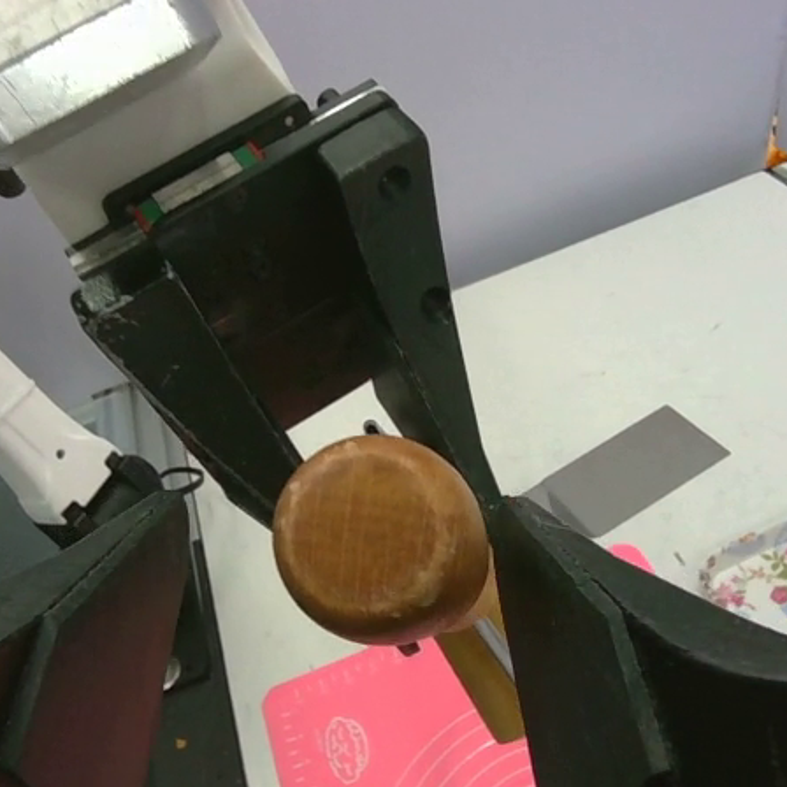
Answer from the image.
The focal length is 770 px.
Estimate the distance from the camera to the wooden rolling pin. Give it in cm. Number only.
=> 10.0
